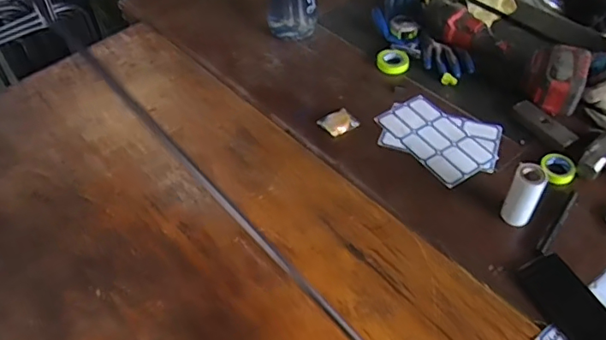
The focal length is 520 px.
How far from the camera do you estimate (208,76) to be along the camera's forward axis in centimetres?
112.3

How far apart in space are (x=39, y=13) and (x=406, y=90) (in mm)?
814

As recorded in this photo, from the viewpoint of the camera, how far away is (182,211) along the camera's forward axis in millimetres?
879

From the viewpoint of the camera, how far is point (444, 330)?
715 millimetres

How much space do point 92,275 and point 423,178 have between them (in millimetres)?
566

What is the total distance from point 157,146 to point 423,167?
0.50 m

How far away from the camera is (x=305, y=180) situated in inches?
35.76

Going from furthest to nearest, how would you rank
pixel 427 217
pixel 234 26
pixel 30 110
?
pixel 234 26, pixel 30 110, pixel 427 217

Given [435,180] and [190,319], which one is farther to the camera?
[435,180]

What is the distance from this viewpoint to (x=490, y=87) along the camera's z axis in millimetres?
1035

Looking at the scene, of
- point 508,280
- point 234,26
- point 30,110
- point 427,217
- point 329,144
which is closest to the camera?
point 508,280

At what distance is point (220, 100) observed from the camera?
107.3 centimetres

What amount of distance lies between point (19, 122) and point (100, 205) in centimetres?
30.8

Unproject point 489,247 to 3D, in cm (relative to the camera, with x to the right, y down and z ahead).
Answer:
(29.2, 12.1, 80.1)

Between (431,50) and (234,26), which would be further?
(234,26)

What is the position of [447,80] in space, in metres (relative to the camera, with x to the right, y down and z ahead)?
(0.300, -0.187, 1.067)

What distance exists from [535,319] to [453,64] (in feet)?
1.85

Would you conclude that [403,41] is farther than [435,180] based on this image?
Yes

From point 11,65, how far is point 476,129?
996 mm

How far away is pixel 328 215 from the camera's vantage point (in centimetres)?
85.6

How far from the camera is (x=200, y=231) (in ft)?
2.80

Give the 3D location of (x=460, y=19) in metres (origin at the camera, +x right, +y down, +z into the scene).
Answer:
(0.333, -0.319, 1.087)

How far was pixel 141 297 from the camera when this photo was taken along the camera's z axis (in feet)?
2.58
